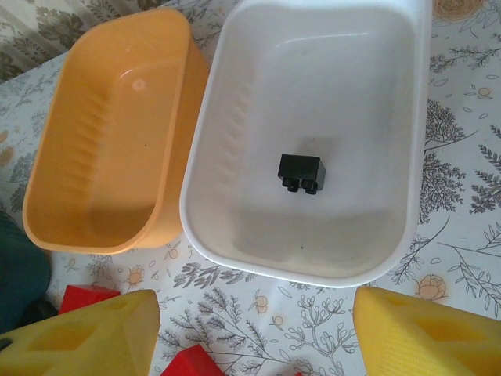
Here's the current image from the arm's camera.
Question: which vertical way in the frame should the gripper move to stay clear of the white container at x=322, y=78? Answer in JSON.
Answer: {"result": "down"}

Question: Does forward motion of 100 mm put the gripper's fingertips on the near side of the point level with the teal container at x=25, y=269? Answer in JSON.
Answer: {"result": true}

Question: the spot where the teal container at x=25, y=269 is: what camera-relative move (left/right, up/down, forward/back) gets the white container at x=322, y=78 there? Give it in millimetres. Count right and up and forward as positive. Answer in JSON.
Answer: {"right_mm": -309, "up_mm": -191, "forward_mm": 30}

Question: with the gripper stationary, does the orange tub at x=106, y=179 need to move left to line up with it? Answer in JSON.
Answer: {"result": false}

